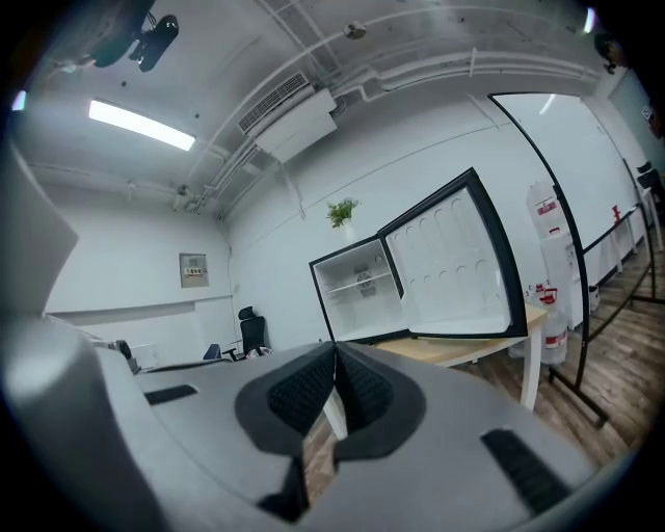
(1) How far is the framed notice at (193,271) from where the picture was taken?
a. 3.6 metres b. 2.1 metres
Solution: b
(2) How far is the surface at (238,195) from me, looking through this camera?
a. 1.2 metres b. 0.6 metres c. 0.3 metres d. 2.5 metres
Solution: d
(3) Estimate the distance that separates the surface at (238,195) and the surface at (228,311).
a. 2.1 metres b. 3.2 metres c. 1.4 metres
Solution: a
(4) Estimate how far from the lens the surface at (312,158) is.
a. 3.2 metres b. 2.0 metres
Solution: b
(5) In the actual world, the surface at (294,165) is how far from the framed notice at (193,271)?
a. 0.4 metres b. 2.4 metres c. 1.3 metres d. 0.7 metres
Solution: b
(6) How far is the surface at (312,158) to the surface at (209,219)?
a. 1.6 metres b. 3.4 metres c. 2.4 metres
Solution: c
